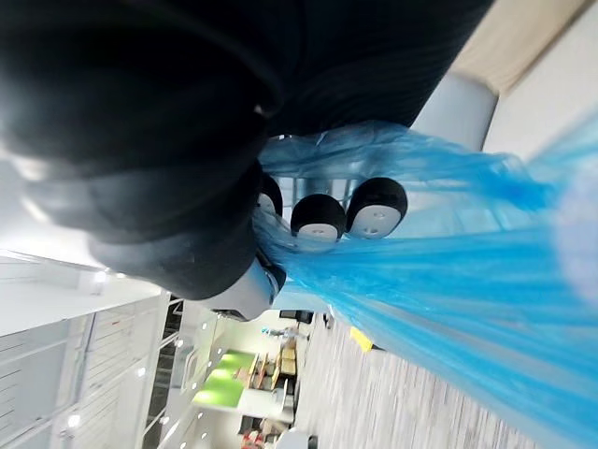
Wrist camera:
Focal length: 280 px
ok so the spot at (42, 195) and the spot at (556, 412), which one is further away from the camera in this shot
Options: the spot at (556, 412) | the spot at (42, 195)

the spot at (556, 412)

Which is at a greater distance from the camera, the spot at (341, 197) or the spot at (192, 235)?
Options: the spot at (192, 235) | the spot at (341, 197)

the spot at (341, 197)

Does the spot at (519, 224) fall at a range of less than 0.099 meters from the camera?
Options: Yes | No

No

